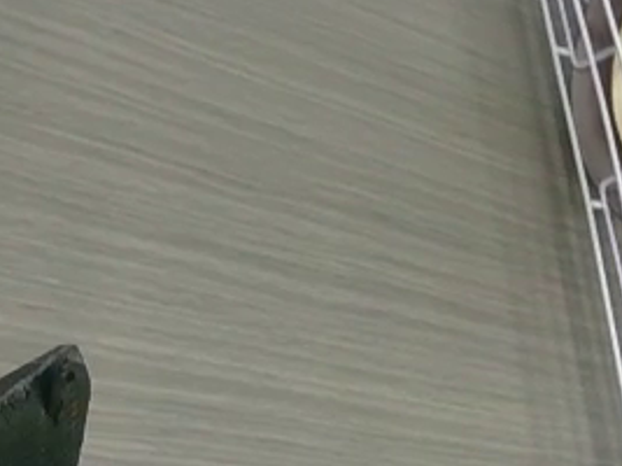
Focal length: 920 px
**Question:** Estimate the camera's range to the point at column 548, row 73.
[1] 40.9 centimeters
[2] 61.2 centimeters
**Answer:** [2]

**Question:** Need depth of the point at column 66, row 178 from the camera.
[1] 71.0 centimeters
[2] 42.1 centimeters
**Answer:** [2]

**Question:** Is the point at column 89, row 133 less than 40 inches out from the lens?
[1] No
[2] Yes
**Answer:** [2]

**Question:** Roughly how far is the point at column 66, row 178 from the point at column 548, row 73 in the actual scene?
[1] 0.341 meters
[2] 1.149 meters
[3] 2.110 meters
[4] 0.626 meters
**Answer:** [1]

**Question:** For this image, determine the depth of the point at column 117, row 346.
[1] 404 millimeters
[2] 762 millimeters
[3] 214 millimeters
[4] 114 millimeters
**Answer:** [1]

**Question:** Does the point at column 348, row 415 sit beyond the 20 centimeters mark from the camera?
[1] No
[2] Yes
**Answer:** [2]

